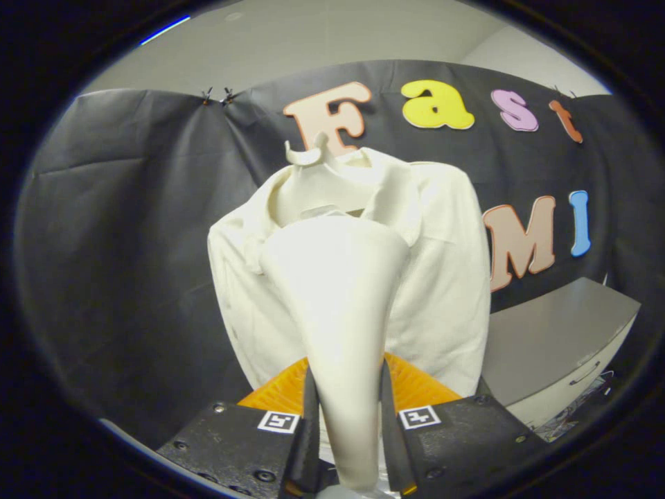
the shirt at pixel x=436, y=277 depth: 0.248 metres
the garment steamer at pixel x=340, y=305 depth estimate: 0.107 metres
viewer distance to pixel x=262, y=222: 0.267 metres
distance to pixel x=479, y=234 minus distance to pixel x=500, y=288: -0.332 metres
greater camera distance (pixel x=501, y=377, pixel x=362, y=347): Pixel x=501, y=377
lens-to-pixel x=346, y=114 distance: 0.562 metres
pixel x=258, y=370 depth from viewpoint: 0.318 metres
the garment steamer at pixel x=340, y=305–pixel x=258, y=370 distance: 0.327 metres
